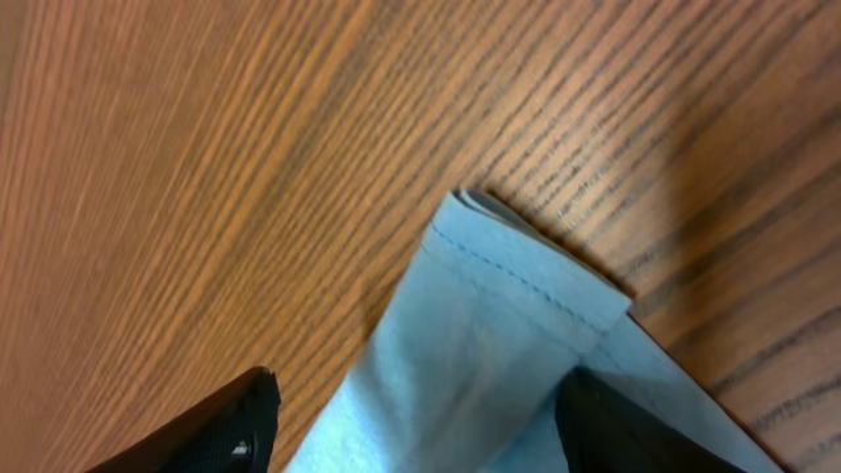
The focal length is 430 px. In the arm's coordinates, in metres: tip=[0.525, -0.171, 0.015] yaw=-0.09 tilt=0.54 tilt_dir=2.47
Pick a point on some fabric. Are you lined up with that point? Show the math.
Fabric: pixel (503, 314)
Where the gripper would land: (441, 367)
Error right in the image: about 0.016 m
Error up in the image: about 0.016 m
Image right, in the arm's axes = (cos(yaw), sin(yaw)) = (cos(-0.09), sin(-0.09)) = (0.996, -0.090)
Image up, in the arm's axes = (-sin(yaw), cos(yaw)) = (0.090, 0.996)
Move = error right * image right + error up * image up = 0.016 * (0.996, -0.090) + 0.016 * (0.090, 0.996) = (0.017, 0.014) m
New position = tip + move = (0.525, -0.171) + (0.017, 0.014) = (0.542, -0.157) m
Distance to move = sqrt(0.017^2 + 0.014^2) = 0.022 m
Lined up (within 0.02 m)? 0.022 >= 0.02, so no
